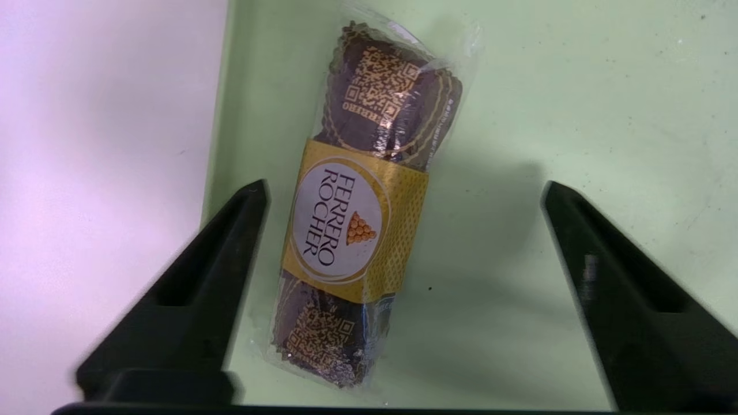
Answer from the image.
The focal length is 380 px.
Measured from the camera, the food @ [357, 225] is eleven centimetres away.
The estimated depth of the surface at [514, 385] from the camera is fourteen centimetres.
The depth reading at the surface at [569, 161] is thirteen centimetres.
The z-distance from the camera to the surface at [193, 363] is seven centimetres.
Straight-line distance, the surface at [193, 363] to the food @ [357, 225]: five centimetres.
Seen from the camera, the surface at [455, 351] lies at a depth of fifteen centimetres.
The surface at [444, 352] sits fifteen centimetres from the camera.
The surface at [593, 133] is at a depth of thirteen centimetres.
